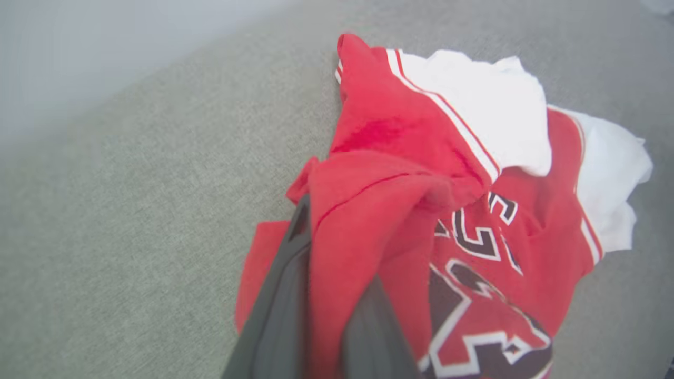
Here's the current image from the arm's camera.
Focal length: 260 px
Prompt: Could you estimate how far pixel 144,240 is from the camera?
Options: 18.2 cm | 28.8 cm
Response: 18.2 cm

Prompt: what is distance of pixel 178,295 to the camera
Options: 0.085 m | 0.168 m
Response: 0.168 m

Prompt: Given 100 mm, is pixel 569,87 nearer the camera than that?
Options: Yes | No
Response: No

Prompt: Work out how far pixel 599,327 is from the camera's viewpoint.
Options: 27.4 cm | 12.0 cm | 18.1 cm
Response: 18.1 cm

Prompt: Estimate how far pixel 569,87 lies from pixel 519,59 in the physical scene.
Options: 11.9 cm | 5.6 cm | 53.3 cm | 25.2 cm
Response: 5.6 cm

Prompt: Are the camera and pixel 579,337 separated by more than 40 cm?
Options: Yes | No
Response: No

